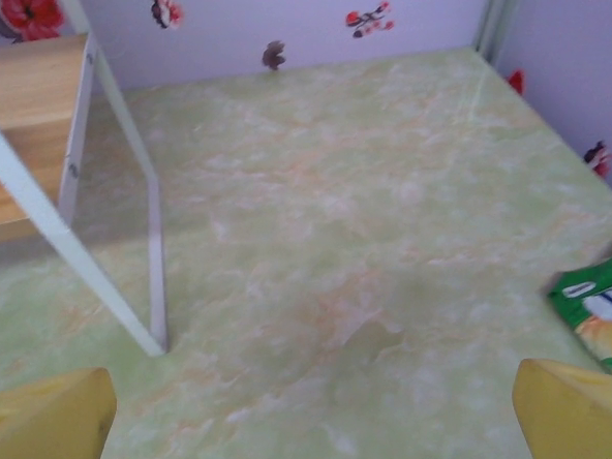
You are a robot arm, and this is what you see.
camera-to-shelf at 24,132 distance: 22.3 centimetres
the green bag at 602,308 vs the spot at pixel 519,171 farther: The spot at pixel 519,171
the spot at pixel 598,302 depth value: 30.4 centimetres
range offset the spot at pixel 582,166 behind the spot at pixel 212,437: 15.8 centimetres
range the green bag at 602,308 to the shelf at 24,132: 40.4 centimetres
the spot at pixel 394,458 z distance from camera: 25.9 centimetres
